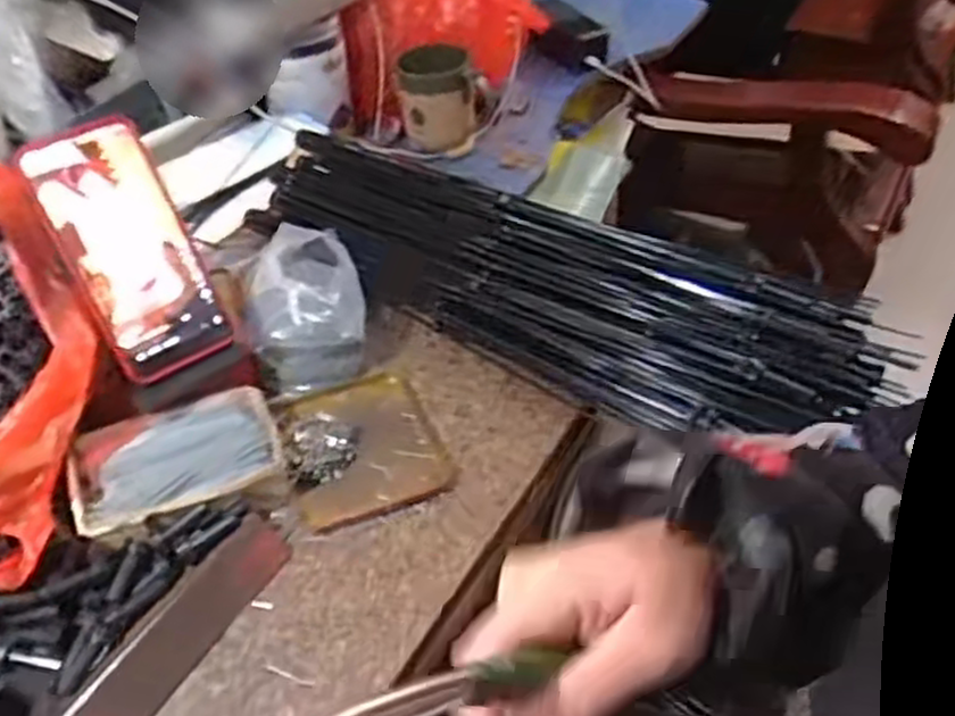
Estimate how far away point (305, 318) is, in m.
0.62
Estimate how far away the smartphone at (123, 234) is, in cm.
56.7
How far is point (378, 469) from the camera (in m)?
0.59
